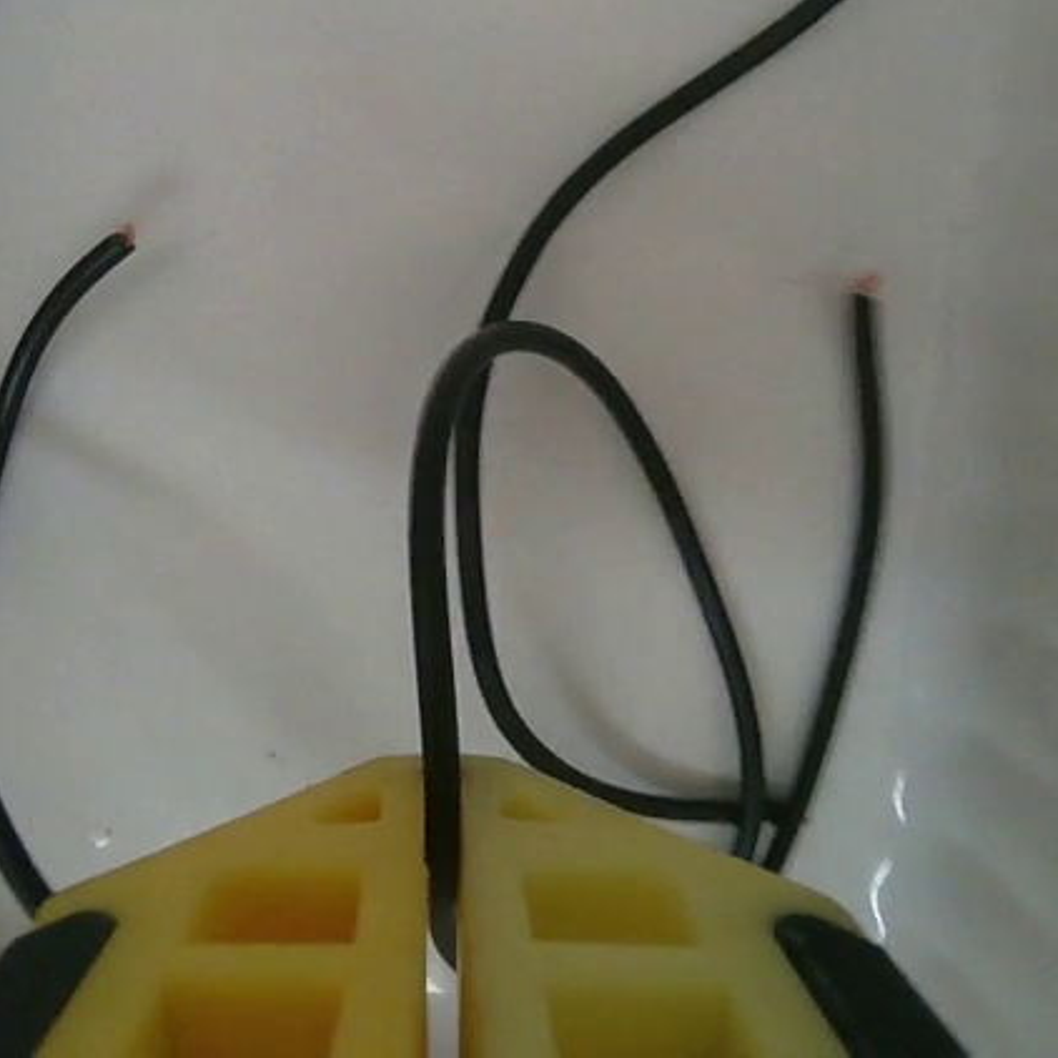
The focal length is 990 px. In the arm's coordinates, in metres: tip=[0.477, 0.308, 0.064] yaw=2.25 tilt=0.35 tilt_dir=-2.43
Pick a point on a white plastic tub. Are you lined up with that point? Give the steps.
White plastic tub: at (327, 73)
Where the gripper would land: (447, 677)
Gap right in the picture ≈ -0.015 m
Gap up in the picture ≈ 0.077 m
Picture right, in the arm's axes = (cos(yaw), sin(yaw)) = (cos(2.25), sin(2.25)) = (-0.628, 0.778)
Picture up, in the arm's axes = (-sin(yaw), cos(yaw)) = (-0.778, -0.628)
Move = gap right × picture right + gap up × picture up = -0.015 × (-0.628, 0.778) + 0.077 × (-0.778, -0.628) = (-0.050, -0.060) m
New position = tip + move = (0.477, 0.308) + (-0.050, -0.060) = (0.427, 0.248) m
Length of the move = √((-0.050)² + (-0.060)²) = 0.078 m
Lined up (within 0.02 m)? 0.078 ≥ 0.02, so no
